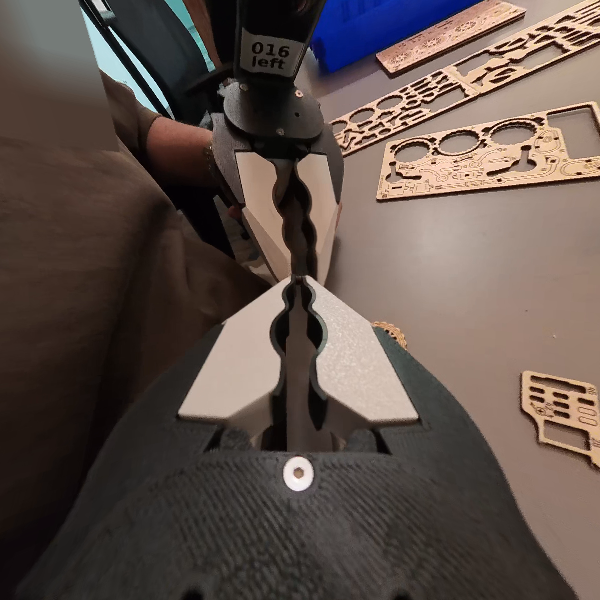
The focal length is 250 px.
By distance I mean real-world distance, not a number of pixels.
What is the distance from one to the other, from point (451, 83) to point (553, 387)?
347mm

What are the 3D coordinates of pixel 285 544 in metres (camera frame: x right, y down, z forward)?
(-0.002, 0.040, 0.041)

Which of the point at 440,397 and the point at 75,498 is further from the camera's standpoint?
the point at 75,498

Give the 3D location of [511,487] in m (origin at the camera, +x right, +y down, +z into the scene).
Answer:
(0.100, 0.089, 0.119)

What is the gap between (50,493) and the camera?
118 mm

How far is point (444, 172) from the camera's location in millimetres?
231

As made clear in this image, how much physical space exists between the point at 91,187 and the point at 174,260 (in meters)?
0.07

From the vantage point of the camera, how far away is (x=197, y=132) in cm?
29.7

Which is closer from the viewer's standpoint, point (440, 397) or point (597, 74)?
point (440, 397)

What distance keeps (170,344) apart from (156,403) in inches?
5.08

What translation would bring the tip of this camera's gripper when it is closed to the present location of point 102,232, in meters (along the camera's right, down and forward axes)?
(-0.134, -0.032, 0.018)

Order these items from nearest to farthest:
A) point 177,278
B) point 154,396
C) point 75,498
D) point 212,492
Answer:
point 212,492 < point 154,396 < point 75,498 < point 177,278

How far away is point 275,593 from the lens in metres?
0.04

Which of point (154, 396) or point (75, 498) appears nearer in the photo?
point (154, 396)

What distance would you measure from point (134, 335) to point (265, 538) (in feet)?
0.56

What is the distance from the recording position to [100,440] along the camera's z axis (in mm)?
143

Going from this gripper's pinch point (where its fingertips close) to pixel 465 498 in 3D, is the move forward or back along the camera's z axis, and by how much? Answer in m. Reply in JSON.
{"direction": "back", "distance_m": 0.106}

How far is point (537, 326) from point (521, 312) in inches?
0.43

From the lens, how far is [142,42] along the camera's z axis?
875mm

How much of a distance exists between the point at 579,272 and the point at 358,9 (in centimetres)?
47.7

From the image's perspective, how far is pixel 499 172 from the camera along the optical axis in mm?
213

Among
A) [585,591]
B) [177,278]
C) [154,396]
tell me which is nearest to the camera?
[154,396]

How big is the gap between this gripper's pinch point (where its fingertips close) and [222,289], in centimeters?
12.3

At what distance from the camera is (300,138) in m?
0.18

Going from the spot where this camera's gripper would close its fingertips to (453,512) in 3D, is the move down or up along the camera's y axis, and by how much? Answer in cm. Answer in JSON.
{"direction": "down", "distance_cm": 5.2}

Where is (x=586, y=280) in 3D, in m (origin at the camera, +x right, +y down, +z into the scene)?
(0.172, -0.012, 0.151)

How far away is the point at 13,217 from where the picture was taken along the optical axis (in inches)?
5.32
